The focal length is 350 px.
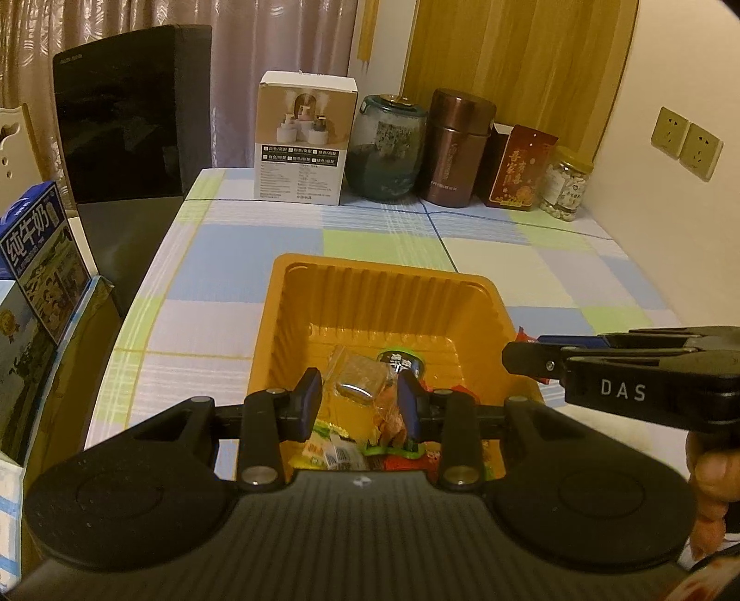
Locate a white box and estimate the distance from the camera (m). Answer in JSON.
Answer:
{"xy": [303, 144], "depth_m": 0.441}

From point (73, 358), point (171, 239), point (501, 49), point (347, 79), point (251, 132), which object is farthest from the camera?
point (251, 132)

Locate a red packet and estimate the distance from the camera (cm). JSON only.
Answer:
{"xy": [521, 169], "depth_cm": 54.8}

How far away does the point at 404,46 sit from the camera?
1.599 feet

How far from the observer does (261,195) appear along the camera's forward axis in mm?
488

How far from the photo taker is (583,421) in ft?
0.925

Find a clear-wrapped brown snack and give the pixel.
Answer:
(359,377)

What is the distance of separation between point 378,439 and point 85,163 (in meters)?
0.791

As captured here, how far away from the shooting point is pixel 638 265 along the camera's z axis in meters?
0.550

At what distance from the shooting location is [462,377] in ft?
1.030

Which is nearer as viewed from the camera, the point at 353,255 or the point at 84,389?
the point at 353,255

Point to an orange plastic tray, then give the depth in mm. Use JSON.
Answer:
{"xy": [296, 319], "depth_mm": 303}

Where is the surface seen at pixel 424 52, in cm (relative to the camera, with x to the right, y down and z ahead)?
(10.9, -40.4, 47.3)

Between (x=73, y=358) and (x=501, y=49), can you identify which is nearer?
(x=501, y=49)

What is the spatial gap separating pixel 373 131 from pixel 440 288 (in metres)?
0.288

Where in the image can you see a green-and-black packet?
(401, 363)

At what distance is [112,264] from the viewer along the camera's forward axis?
2.388 ft

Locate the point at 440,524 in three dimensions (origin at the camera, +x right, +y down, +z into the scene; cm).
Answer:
(1.3, 3.9, 4.7)

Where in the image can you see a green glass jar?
(386, 148)

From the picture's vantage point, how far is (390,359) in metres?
0.294

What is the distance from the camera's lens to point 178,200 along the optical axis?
2.151ft

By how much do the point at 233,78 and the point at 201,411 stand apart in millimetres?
1437

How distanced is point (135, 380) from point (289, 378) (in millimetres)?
143
